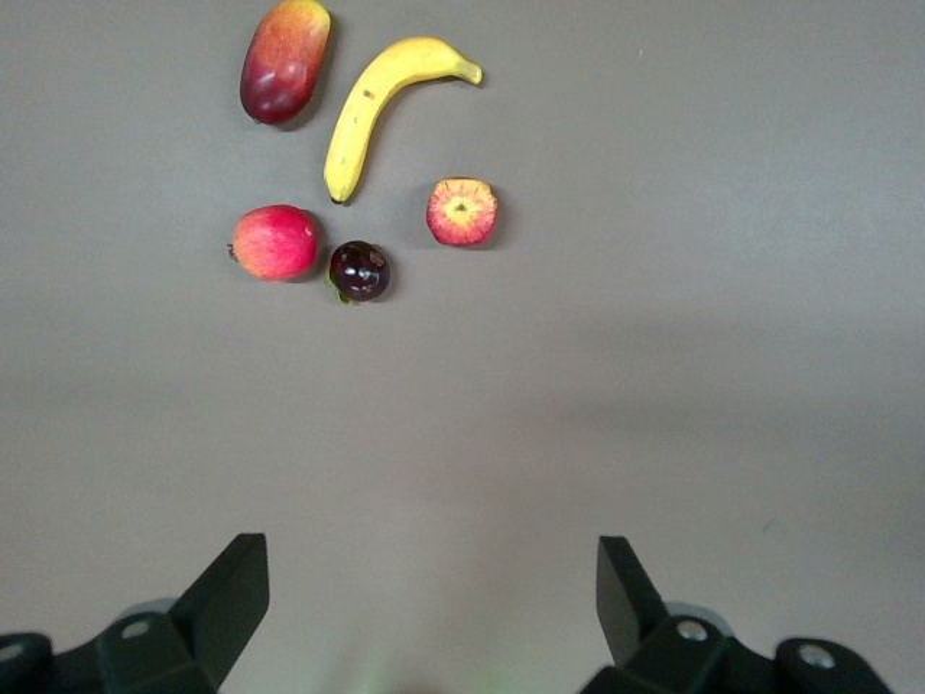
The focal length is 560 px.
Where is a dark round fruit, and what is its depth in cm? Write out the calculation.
Position in the image: (359, 271)
Edges: (359, 240), (359, 302)
Span in the image = 302 - 240 = 62 px
True span ≈ 6.1 cm
Distance from the camera = focal length * true span / span in the image = 560 * 6.1 / 62 = 55.1 cm
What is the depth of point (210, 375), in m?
0.624
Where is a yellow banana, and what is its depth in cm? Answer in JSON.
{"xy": [379, 109], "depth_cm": 54.2}
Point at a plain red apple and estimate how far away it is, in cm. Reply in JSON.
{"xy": [276, 242], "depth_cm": 52.7}
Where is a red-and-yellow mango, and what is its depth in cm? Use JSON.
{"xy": [285, 57], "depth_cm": 51.1}
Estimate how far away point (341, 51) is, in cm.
56.0
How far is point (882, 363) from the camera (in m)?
0.595
